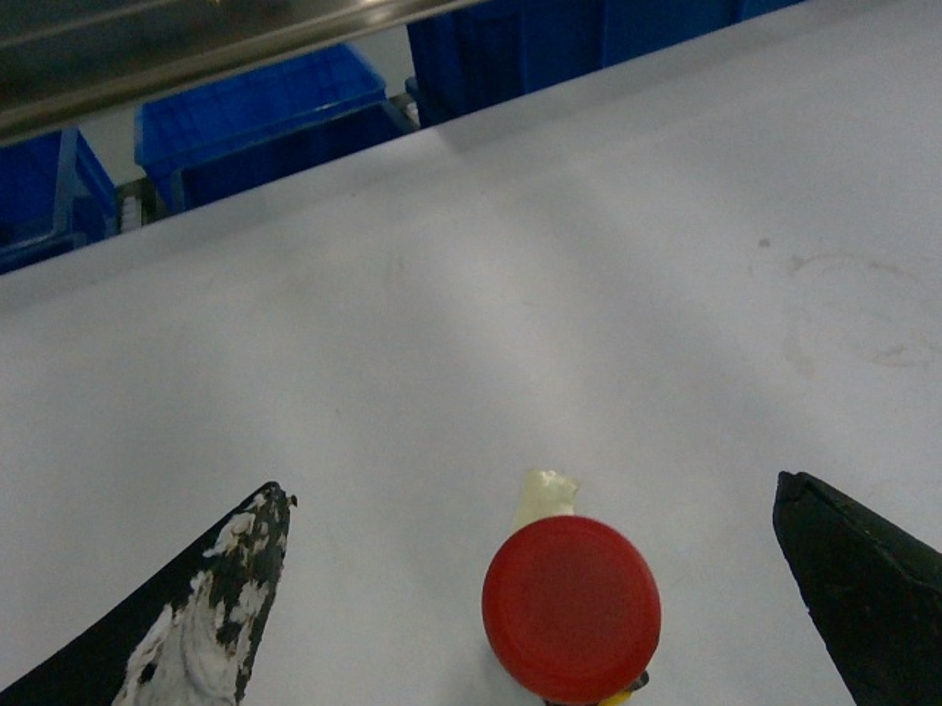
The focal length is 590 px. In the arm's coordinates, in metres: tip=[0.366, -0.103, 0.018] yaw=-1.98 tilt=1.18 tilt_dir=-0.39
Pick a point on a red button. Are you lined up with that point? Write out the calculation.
Red button: pixel (570, 603)
Where the gripper would land if lowered vertically: (531, 559)
Offset right in the image ≈ 0.007 m
Offset up in the image ≈ -0.009 m
Image right, in the arm's axes = (cos(yaw), sin(yaw)) = (cos(-1.98), sin(-1.98)) = (-0.398, -0.917)
Image up, in the arm's axes = (-sin(yaw), cos(yaw)) = (0.917, -0.398)
Move = offset right × image right + offset up × image up = 0.007 × (-0.398, -0.917) + (-0.009) × (0.917, -0.398) = (-0.011, -0.003) m
Target = tip + move = (0.366, -0.103) + (-0.011, -0.003) = (0.355, -0.106) m
Distance to move = √((-0.011)² + (-0.003)²) = 0.011 m
Lined up (within 0.02 m)? 0.011 < 0.02, so yes
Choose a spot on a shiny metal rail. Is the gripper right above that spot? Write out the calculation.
Shiny metal rail: pixel (77, 58)
Where the gripper would land if lowered vertically: (531, 559)
Offset right in the image ≈ -0.160 m
Offset up in the image ≈ 0.191 m
Image right, in the arm's axes = (cos(yaw), sin(yaw)) = (cos(-1.98), sin(-1.98)) = (-0.398, -0.917)
Image up, in the arm's axes = (-sin(yaw), cos(yaw)) = (0.917, -0.398)
Move = offset right × image right + offset up × image up = -0.160 × (-0.398, -0.917) + 0.191 × (0.917, -0.398) = (0.239, 0.071) m
Target = tip + move = (0.366, -0.103) + (0.239, 0.071) = (0.605, -0.032) m
Distance to move = √(0.239² + 0.071²) = 0.249 m
Lined up (within 0.02 m)? 0.249 ≥ 0.02, so no
